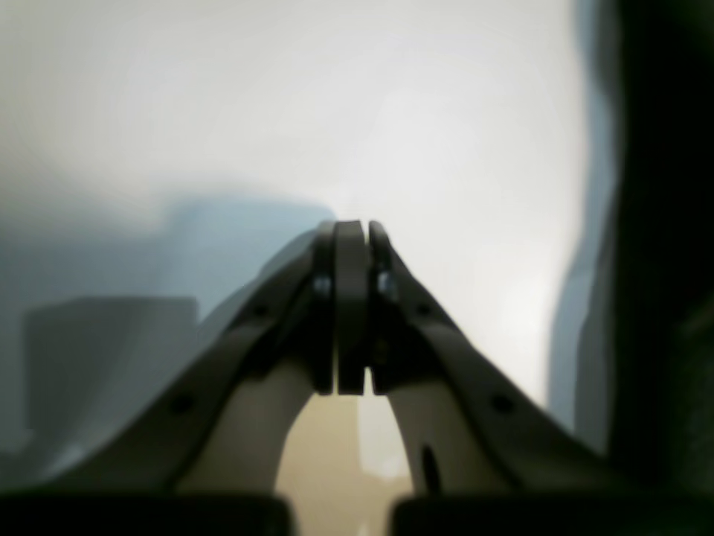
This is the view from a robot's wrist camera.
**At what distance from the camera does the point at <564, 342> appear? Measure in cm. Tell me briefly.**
Close to 14.8 cm.

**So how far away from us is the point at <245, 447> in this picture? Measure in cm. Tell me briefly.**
Depth: 7.2 cm.

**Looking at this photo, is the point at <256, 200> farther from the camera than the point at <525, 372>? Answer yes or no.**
No.

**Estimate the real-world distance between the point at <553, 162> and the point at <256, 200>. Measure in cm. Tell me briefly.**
roughly 10.1 cm

